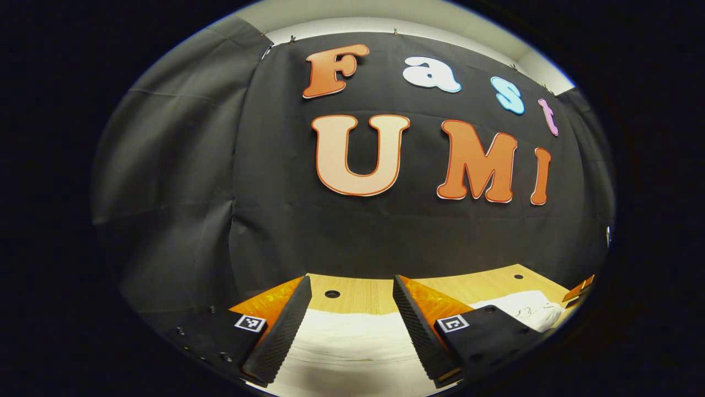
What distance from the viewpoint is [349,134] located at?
25.21 inches

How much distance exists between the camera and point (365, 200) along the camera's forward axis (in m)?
0.673

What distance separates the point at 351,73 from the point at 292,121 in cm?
36.4

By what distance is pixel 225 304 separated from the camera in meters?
0.421

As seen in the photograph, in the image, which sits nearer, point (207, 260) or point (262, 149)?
point (207, 260)

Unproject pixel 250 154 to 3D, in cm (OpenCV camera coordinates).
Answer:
(-39.7, -20.9, 59.1)

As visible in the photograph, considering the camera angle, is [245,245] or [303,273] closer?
[245,245]

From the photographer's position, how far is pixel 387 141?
2.004ft

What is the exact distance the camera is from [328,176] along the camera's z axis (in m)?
0.683

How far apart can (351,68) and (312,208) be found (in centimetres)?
73.1

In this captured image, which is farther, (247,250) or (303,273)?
(303,273)

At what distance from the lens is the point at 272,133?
25.78 inches

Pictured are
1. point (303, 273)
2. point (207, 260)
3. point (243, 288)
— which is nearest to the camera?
point (207, 260)

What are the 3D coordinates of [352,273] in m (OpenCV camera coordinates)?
(0.002, 0.368, 0.731)

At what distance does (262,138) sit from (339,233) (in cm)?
55.3

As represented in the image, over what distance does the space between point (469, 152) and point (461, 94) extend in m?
0.301

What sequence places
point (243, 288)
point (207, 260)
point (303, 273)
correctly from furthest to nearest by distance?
point (303, 273) → point (243, 288) → point (207, 260)

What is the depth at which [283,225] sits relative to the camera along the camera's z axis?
721mm

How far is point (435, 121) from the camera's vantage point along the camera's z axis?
0.557m

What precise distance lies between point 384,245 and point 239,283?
2.025ft

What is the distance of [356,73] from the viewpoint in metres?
0.574

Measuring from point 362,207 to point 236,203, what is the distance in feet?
1.599

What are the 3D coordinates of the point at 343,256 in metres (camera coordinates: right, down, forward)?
(-0.036, 0.273, 0.726)
